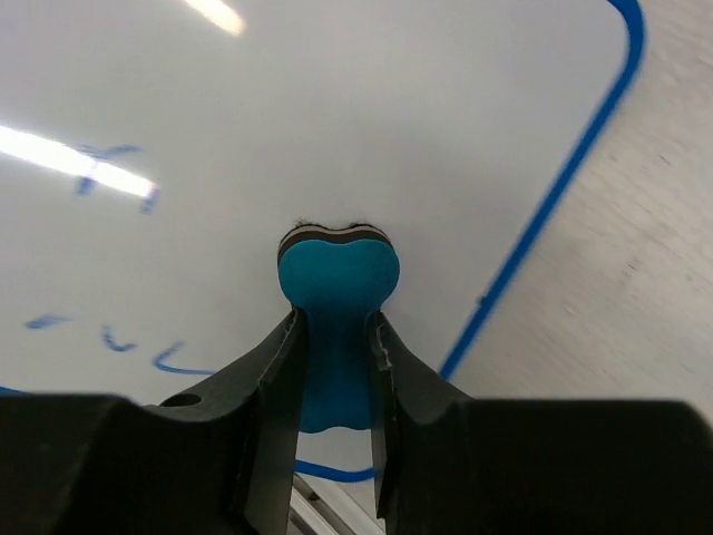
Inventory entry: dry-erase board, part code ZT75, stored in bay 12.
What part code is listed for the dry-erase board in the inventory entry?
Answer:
The listed part code is ZT75.
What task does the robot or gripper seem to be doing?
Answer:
Wiping a whiteboard
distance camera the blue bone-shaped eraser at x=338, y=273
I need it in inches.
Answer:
5.3 inches
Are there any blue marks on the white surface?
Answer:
Yes, there are blue marks on the white surface.
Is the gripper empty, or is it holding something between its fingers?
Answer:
The gripper is holding something between its fingers.
